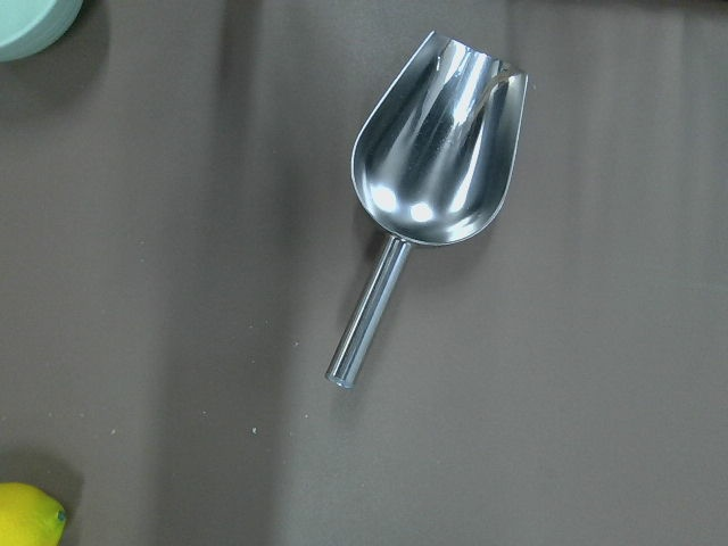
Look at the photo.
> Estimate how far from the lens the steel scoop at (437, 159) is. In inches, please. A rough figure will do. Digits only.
13
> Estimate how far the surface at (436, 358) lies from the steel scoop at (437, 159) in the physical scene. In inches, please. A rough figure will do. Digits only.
5
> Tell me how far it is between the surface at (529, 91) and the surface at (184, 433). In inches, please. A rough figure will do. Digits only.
13
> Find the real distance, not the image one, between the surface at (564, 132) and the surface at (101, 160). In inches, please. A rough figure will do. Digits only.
13
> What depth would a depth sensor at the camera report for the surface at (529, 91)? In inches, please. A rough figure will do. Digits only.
14
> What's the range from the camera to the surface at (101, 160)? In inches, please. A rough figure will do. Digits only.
14
